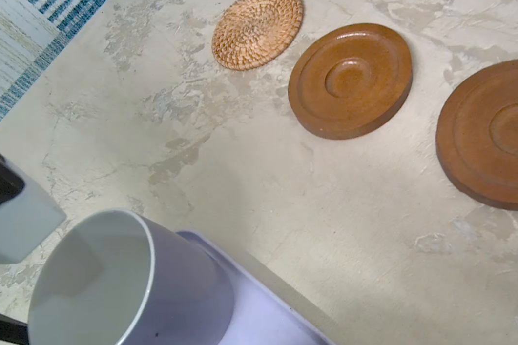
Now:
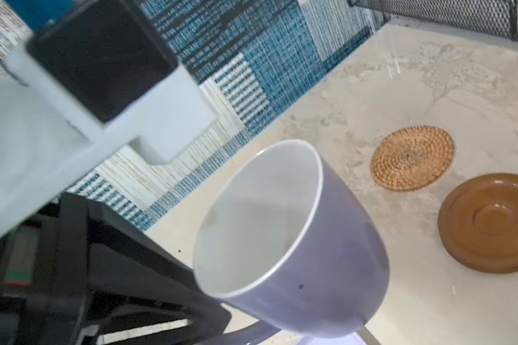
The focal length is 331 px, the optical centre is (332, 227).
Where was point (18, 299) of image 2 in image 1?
moved
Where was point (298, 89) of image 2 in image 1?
out of view
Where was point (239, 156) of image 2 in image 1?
[55, 66]
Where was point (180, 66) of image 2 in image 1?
moved
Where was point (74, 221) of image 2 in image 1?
moved
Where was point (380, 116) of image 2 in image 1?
out of view
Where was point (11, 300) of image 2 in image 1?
moved
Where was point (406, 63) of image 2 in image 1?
out of view
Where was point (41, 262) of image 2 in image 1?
moved
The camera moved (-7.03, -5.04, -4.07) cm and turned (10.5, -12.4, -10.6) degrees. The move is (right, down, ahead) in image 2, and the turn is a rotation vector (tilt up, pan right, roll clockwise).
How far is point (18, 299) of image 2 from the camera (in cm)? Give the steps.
Match in image 1: it moved, so can't triangulate
Depth ≈ 9.6 cm
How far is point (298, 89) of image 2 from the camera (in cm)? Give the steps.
Match in image 1: out of view, so can't triangulate
Depth ≈ 70.1 cm
